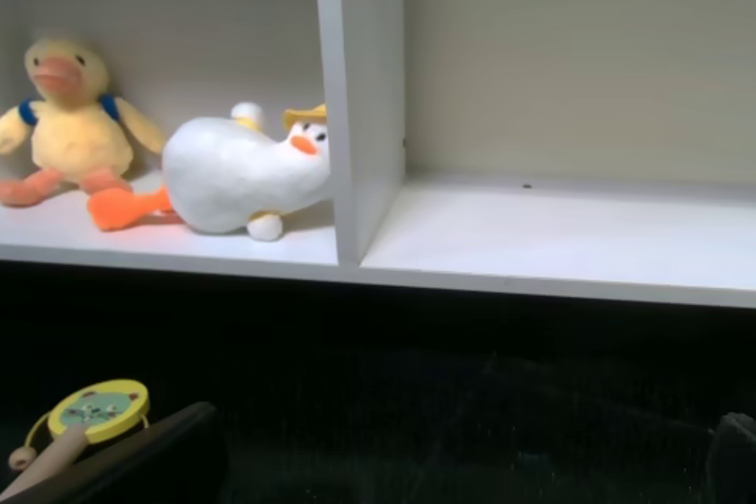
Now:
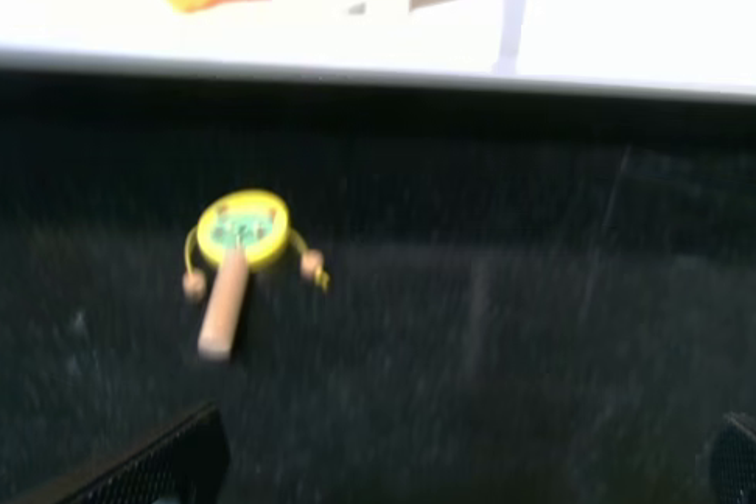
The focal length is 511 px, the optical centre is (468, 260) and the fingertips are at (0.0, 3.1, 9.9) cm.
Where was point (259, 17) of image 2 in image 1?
[160, 235]
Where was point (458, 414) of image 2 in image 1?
out of view
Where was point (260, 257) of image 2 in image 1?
[97, 436]
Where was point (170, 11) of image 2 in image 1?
[95, 231]
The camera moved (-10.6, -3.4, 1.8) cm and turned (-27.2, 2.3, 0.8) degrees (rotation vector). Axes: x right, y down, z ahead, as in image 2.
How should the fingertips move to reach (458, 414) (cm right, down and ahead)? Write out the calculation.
Match in image 1: out of view, so can't triangulate
Depth ≈ 24.1 cm
Right of the camera = (x − centre x) × depth ÷ focal length = (458 − 468) × 24.1 ÷ 511 = -0.5 cm
Down from the camera = (y − centre y) × depth ÷ focal length = (414 − 260) × 24.1 ÷ 511 = 7.3 cm
From the fingertips = (right, down, depth) − fingertips = (-0.5, 7.3, 24.1) − (0.0, 3.1, 9.9) = (-0.5, 4.2, 14.2) cm
Is that point where the fingertips would close? no
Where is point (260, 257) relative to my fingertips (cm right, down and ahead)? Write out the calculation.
Match in image 1: (97, 436)
Lens distortion: small
Corrected for the turn = (97, 436) rotated by (27.2, -2.3, -0.8) degrees = (84, 193)
Parallax in x = 84 − 260 = -176 px
Pixels from centre = 84 − 468 = -384 px
Depth = (focal length × move right − pixels from centre × move ahead) ÷ parallax = (511 × (-10.6) − (-384) × 1.8) ÷ (-176) = (-5416.6 − (-691.2)) ÷ (-176) = -4725.4 ÷ (-176) = 26.8 cm
Right of the camera = (x − centre x) × depth ÷ focal length = (260 − 468) × 26.8 ÷ 511 = -10.9 cm
Down from the camera = (y − centre y) × depth ÷ focal length = (257 − 260) × 26.8 ÷ 511 = -0.2 cm
From the fingertips = (right, down, depth) − fingertips = (-10.9, -0.2, 26.8) − (0.0, 3.1, 9.9) = (-10.9, -3.3, 16.9) cm
Is that point where the fingertips would close? no
